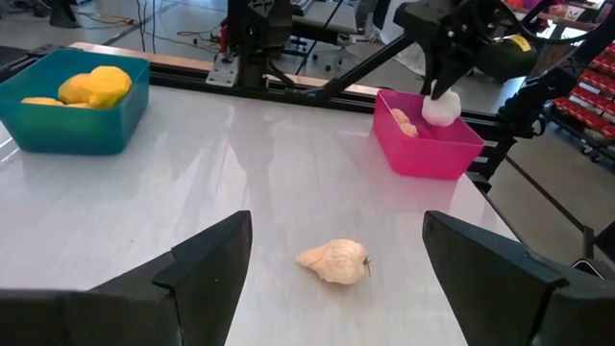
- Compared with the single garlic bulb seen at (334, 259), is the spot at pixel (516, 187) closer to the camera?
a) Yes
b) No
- b
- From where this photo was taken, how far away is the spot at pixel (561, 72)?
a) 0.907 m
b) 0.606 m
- b
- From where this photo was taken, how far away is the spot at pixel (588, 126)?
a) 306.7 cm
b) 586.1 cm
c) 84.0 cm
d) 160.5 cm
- a
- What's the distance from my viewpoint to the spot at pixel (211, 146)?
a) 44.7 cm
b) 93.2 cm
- a
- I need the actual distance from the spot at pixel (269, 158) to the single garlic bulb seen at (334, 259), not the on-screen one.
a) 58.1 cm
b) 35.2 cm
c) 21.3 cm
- c
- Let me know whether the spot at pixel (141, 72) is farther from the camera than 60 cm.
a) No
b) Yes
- a
